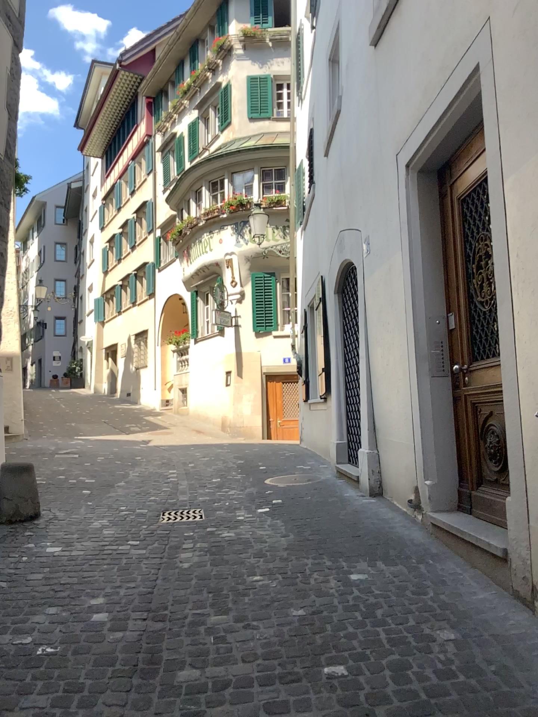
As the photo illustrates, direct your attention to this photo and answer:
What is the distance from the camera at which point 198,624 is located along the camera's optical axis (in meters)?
2.93

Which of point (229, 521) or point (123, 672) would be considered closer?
point (123, 672)

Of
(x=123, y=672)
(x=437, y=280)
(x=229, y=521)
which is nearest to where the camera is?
(x=123, y=672)

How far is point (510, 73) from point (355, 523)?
3226 mm

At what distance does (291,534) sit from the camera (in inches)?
175

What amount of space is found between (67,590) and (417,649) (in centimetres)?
194

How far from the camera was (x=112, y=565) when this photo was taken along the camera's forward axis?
3795 millimetres

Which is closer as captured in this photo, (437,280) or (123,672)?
(123,672)

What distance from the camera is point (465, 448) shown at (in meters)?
4.14

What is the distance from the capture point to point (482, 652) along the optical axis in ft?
8.28

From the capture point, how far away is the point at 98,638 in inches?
110

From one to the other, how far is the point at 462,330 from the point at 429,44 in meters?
1.96

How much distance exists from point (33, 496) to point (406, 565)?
3.05m

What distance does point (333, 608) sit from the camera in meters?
3.05

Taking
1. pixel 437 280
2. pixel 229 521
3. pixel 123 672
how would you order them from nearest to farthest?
pixel 123 672
pixel 437 280
pixel 229 521

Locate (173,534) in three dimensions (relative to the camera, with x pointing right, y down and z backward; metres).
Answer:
(-0.73, 1.35, -4.52)

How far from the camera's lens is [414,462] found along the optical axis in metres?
4.64

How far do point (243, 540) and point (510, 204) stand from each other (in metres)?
2.87

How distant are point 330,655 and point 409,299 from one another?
9.18 feet

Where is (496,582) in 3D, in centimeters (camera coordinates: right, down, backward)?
(122, 122, -323)

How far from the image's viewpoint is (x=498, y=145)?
303cm

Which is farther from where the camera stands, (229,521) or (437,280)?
(229,521)

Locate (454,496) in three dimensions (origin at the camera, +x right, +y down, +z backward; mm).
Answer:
(1350, 1023, -4387)
